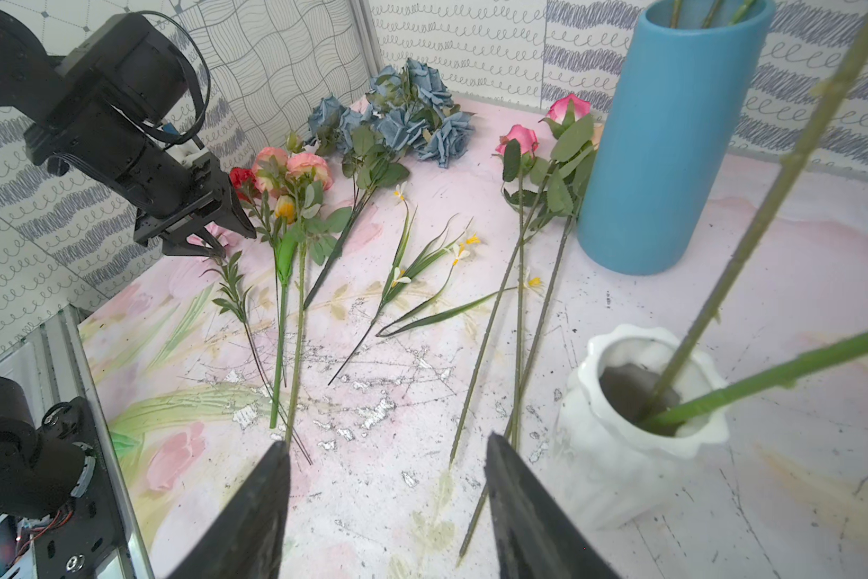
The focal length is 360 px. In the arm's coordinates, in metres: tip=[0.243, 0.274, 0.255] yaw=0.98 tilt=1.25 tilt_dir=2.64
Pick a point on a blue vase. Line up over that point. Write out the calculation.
Blue vase: at (690, 68)
Spot straight below the gripper: (461, 568)
Error right in the picture ≈ 0.195 m
Error up in the picture ≈ 0.213 m
Picture right, in the arm's axes = (cos(yaw), sin(yaw)) = (cos(0.98), sin(0.98)) = (0.557, 0.830)
Picture up, in the arm's axes = (-sin(yaw), cos(yaw)) = (-0.830, 0.557)
Move = error right × picture right + error up × picture up = 0.195 × (0.557, 0.830) + 0.213 × (-0.830, 0.557) = (-0.068, 0.280) m
Goal = tip + move = (0.243, 0.274) + (-0.068, 0.280) = (0.175, 0.554) m
Length of the move = √((-0.068)² + 0.280²) = 0.288 m
Already lined up (within 0.02 m)? 0.288 ≥ 0.02, so no
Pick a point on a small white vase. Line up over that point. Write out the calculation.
Small white vase: at (616, 469)
Spot straight below the gripper: (461, 568)
Error right in the picture ≈ 0.081 m
Error up in the picture ≈ 0.016 m
Picture right, in the arm's axes = (cos(yaw), sin(yaw)) = (cos(0.98), sin(0.98)) = (0.557, 0.830)
Picture up, in the arm's axes = (-sin(yaw), cos(yaw)) = (-0.830, 0.557)
Move = error right × picture right + error up × picture up = 0.081 × (0.557, 0.830) + 0.016 × (-0.830, 0.557) = (0.032, 0.076) m
Goal = tip + move = (0.243, 0.274) + (0.032, 0.076) = (0.275, 0.350) m
Length of the move = √(0.032² + 0.076²) = 0.082 m
Already lined up (within 0.02 m)? 0.082 ≥ 0.02, so no
